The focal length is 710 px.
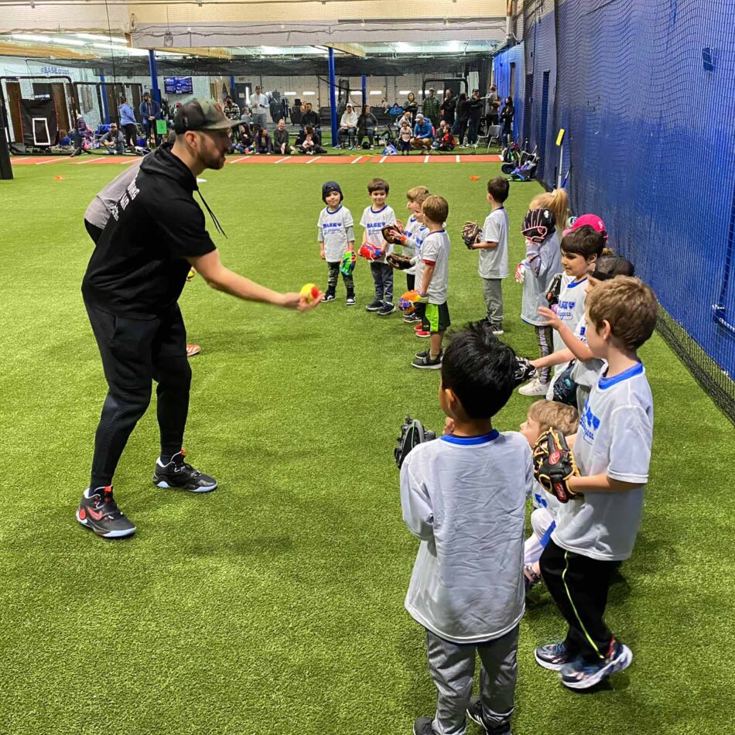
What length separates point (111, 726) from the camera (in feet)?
8.80

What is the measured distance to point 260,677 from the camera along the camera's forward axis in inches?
115

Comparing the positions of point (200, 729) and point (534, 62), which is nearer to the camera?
point (200, 729)

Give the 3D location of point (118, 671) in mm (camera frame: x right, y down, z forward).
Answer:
(-1040, 1270, 2958)

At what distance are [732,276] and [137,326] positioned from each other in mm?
4630

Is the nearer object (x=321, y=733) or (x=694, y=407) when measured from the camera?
(x=321, y=733)

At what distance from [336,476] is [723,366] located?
3487mm

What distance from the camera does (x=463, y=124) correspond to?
28405mm

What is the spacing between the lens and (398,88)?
4005cm

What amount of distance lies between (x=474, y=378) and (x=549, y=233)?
3.62m

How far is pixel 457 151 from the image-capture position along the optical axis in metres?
26.9

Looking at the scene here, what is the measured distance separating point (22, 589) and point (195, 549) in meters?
0.84

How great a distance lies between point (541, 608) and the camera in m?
3.29

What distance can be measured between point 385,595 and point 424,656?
430mm

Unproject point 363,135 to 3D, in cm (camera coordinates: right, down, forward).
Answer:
(-17, -938, 2870)

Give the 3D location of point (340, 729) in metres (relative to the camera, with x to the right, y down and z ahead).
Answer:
(-0.10, 1.37, 2.66)

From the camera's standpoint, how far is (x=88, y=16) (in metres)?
32.2

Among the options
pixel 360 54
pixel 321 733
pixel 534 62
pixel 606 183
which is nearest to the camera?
pixel 321 733

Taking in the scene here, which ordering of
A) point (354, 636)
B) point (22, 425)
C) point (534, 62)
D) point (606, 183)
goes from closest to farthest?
point (354, 636) → point (22, 425) → point (606, 183) → point (534, 62)

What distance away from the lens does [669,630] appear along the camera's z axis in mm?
3112

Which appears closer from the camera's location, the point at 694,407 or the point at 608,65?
the point at 694,407

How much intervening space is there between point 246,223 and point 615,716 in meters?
11.6

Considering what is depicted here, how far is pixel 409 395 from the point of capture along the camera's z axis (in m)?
5.64
